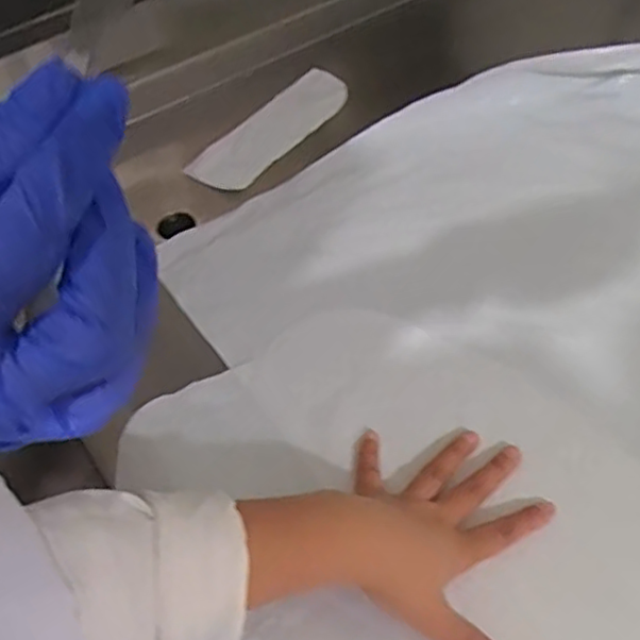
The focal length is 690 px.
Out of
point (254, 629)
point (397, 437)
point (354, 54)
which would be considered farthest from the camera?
point (354, 54)

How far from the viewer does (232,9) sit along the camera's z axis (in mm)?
1282

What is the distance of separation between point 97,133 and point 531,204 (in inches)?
20.94

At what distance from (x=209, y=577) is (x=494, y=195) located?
449 millimetres

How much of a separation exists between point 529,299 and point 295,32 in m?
0.433

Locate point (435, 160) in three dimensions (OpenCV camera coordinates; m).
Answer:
(0.108, -0.150, 0.652)

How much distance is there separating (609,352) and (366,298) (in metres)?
0.195

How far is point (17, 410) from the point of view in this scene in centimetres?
16.9

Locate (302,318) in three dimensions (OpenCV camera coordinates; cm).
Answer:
(-1.4, -0.1, 56.8)

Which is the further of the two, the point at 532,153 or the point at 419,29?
the point at 419,29

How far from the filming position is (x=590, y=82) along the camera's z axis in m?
0.721

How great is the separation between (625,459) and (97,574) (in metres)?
0.357

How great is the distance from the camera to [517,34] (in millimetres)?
1095

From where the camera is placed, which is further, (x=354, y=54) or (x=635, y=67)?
(x=354, y=54)

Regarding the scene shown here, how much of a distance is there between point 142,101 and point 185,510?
518 millimetres

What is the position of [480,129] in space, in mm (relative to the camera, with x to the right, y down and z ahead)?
(155, -185, 672)

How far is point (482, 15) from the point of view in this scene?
100.9cm

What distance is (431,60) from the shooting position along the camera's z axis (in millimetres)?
1006

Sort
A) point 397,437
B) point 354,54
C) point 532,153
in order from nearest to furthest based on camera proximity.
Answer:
point 397,437 < point 532,153 < point 354,54

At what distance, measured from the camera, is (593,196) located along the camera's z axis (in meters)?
0.634

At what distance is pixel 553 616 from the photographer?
40.8 cm

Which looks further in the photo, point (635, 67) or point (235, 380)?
point (635, 67)

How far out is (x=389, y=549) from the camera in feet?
1.252
